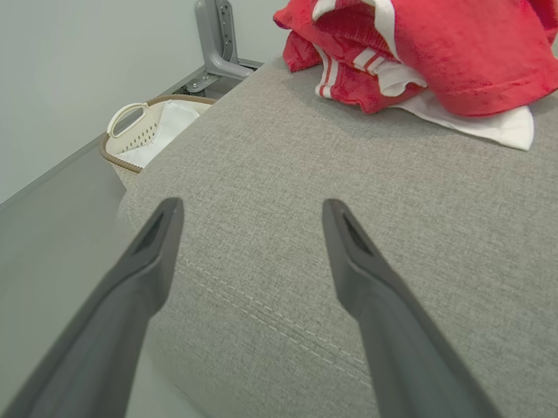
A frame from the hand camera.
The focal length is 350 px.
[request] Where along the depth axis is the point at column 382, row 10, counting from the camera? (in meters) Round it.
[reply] 0.19 meters
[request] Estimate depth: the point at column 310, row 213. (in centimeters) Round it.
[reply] 21 centimeters
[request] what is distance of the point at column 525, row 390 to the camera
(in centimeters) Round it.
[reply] 16 centimeters
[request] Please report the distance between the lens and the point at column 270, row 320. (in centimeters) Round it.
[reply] 18 centimeters
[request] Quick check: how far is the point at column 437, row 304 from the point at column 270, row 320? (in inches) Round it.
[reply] 3 inches
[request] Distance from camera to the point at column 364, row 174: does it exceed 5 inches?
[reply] yep
